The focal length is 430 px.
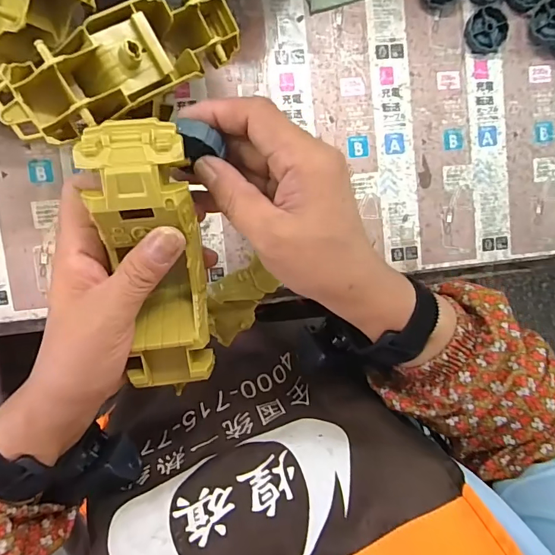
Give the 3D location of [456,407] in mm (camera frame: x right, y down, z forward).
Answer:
(121, 88, 290)

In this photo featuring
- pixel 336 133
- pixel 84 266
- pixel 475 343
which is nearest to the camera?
pixel 84 266

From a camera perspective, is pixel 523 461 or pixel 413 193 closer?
pixel 523 461

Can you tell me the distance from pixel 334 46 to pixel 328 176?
0.792ft

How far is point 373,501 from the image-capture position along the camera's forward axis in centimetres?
25.3

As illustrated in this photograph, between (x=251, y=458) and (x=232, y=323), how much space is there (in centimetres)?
11.1

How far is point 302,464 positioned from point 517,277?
1.021m

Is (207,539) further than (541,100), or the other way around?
(541,100)

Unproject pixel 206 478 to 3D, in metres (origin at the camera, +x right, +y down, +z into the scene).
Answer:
(-0.048, 0.136, 0.292)

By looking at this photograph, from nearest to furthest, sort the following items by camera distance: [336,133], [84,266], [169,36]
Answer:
[84,266]
[169,36]
[336,133]

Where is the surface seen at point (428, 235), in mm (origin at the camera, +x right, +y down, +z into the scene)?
(149, -41, 425)

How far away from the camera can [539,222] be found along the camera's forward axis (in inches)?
16.97

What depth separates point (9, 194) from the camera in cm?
38.0

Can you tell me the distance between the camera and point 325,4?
0.397 metres

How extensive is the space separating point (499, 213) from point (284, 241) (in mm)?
296

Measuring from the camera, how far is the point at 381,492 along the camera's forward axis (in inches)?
10.07

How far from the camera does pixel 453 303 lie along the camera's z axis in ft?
0.985

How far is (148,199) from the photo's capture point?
22.5cm

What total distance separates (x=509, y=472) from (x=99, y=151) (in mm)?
336

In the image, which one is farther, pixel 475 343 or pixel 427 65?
pixel 427 65

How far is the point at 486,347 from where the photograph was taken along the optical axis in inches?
11.26

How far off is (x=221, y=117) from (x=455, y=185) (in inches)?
10.84

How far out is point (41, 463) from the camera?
10.26 inches
